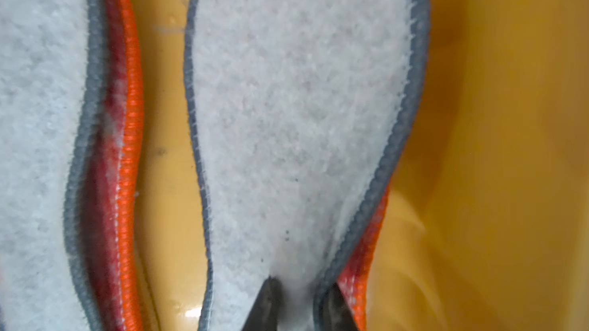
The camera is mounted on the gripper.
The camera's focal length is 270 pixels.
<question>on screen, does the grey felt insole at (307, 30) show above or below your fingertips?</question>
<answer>above</answer>
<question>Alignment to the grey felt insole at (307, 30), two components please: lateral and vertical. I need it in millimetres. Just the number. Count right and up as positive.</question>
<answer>(+2, +79)</answer>
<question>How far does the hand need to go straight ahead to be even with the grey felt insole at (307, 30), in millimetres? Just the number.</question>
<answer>21</answer>
